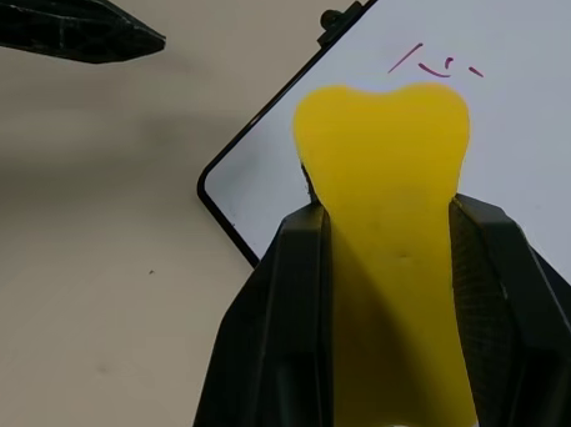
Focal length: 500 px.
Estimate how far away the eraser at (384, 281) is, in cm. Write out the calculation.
Actual size ≈ 6.3 cm
Opposite edges: (380, 93), (388, 426)
Apparent size = √((388 - 380)² + (426 - 93)²) = 333 px
Distance from the camera = focal length × actual size / apparent size = 500 × 6.3 / 333 = 9.5 cm
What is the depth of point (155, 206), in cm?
25.1
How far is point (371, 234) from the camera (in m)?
0.093
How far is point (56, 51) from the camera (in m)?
0.185
